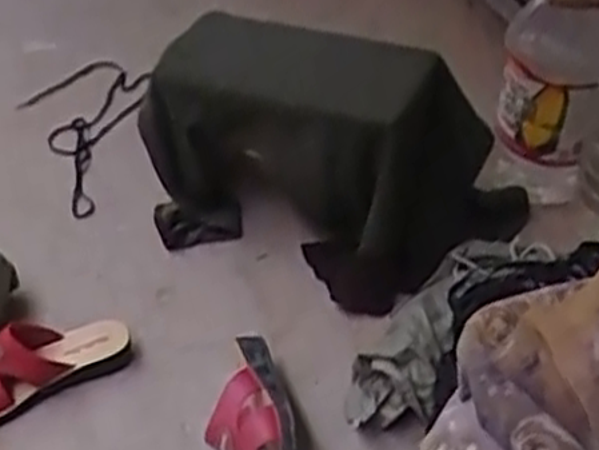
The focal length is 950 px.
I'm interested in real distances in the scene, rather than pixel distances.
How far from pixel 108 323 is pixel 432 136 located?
19.19 inches

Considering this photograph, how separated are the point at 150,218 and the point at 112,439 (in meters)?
0.455

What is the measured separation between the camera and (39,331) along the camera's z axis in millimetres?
1177

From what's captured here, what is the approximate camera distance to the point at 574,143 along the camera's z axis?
132.2 cm

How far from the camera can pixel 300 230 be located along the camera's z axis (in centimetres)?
136.6

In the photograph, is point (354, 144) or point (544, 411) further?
point (354, 144)

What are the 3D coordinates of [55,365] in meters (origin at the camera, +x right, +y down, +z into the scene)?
(-0.295, 0.169, 1.156)

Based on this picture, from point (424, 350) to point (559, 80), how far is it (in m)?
0.452

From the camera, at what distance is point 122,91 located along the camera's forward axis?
1841 mm

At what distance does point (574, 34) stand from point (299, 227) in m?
0.459

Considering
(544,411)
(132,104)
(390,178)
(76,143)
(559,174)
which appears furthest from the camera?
(132,104)

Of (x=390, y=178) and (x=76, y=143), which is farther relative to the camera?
(x=76, y=143)

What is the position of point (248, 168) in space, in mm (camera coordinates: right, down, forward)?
(-78, -86, 1474)

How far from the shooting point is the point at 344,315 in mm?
1254

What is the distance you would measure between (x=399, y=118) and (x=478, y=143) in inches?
7.22

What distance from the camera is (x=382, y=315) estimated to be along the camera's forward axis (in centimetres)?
125.3

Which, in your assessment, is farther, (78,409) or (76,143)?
(76,143)

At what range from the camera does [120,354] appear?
1.183 meters

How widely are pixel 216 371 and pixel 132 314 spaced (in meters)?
0.156

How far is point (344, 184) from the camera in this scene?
47.66 inches

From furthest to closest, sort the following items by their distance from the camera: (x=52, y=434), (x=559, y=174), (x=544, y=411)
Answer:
1. (x=559, y=174)
2. (x=52, y=434)
3. (x=544, y=411)

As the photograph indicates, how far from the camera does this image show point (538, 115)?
1332mm

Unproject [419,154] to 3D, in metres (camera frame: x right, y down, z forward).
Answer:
(0.158, -0.093, 1.251)
